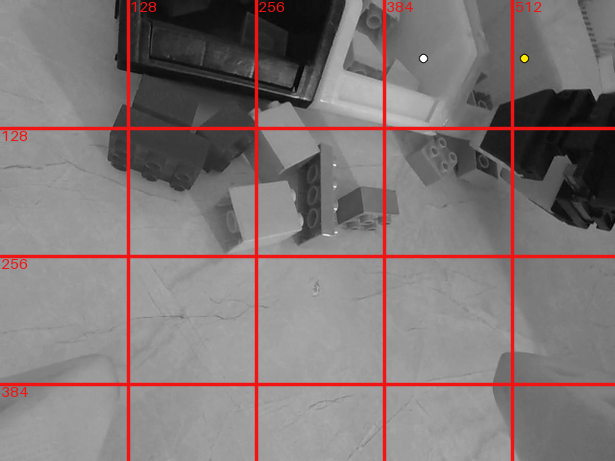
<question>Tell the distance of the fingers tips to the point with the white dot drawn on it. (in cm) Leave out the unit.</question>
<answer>30.5</answer>
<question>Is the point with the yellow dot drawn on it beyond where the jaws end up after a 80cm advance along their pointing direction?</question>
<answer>no</answer>
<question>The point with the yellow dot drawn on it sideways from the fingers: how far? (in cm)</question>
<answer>right 21.5</answer>
